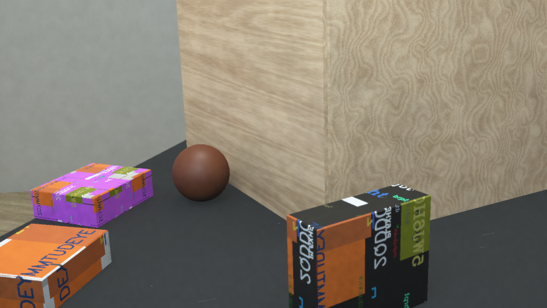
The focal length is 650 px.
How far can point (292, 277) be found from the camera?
39.1 cm

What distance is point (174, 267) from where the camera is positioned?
489 millimetres

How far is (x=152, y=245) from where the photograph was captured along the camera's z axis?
52.9 cm

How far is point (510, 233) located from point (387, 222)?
189mm

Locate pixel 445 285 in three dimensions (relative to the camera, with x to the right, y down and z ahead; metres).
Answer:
(0.119, 0.091, 0.448)

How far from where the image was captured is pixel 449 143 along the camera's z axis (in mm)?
551

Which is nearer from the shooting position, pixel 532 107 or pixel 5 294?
pixel 5 294

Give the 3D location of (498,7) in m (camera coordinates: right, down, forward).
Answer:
(0.187, -0.122, 0.542)

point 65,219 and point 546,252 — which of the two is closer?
point 546,252

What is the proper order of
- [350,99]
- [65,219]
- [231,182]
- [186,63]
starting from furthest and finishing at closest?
1. [186,63]
2. [231,182]
3. [65,219]
4. [350,99]

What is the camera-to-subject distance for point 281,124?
1.806 ft

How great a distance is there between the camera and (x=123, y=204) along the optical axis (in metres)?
0.60

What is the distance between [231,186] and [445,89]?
241mm

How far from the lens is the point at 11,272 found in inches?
16.85

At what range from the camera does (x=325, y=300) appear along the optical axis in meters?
0.38

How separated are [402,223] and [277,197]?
0.20 meters

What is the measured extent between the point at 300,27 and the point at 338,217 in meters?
0.18
